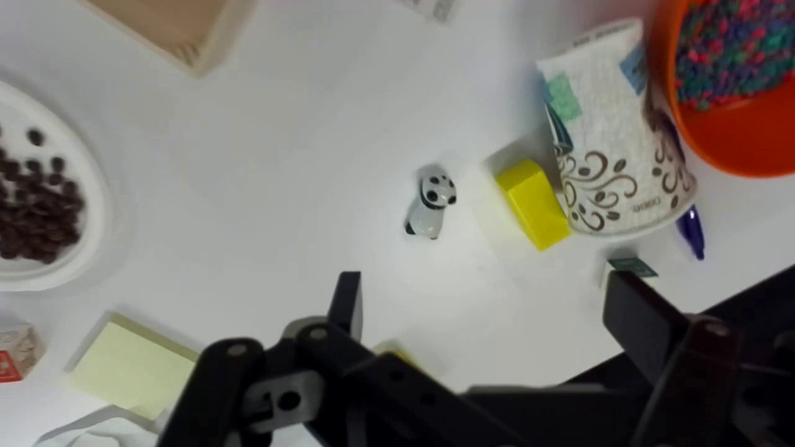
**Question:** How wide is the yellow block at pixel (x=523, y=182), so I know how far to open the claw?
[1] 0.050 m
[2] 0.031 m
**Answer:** [2] 0.031 m

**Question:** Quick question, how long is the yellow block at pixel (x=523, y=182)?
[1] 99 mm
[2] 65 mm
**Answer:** [2] 65 mm

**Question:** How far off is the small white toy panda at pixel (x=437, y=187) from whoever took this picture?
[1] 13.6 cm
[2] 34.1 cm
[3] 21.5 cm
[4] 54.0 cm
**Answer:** [2] 34.1 cm

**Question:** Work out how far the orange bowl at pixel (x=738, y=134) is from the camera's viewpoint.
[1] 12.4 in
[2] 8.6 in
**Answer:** [1] 12.4 in

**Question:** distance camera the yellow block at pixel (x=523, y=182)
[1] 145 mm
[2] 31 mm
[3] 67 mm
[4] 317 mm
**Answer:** [4] 317 mm

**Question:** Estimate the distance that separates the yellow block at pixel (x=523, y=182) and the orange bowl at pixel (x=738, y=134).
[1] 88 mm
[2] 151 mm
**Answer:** [2] 151 mm

